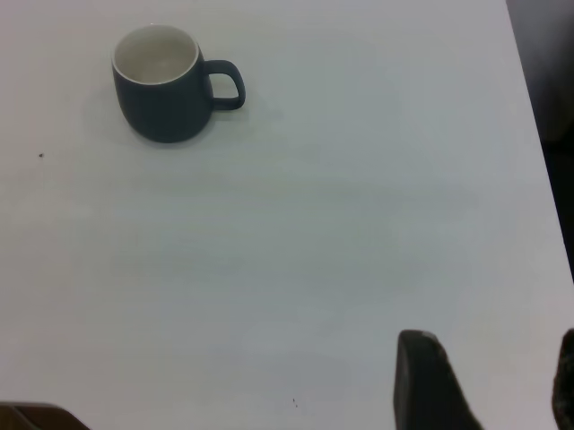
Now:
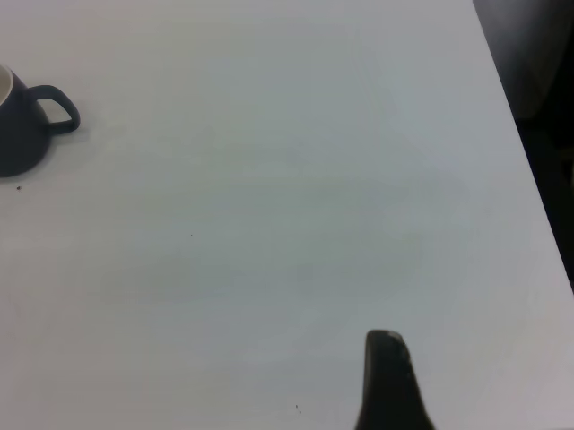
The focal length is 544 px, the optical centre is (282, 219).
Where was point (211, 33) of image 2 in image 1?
[246, 22]
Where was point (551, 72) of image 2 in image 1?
out of view
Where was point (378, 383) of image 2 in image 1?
on the gripper
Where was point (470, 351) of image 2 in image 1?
[473, 365]
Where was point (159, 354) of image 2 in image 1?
[163, 333]
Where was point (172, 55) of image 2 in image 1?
[206, 39]
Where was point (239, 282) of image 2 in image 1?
[250, 271]
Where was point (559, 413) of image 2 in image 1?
out of view
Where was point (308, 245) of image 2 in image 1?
[321, 242]
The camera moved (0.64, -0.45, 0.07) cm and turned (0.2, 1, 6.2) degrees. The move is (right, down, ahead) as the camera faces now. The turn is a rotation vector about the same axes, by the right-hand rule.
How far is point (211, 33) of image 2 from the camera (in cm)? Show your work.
Match in image 1: (246, 22)
Lens distortion: small
With the camera's turn undone = (246, 22) rotated by (-0.2, -1, -6.2) degrees = (216, 29)
Shift in x = 216 - 211 = 5 px, too small to triangulate
Estimated depth ≈ 66.0 cm
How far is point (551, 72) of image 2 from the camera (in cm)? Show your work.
Match in image 1: out of view, so can't triangulate
Estimated depth ≈ 113.5 cm
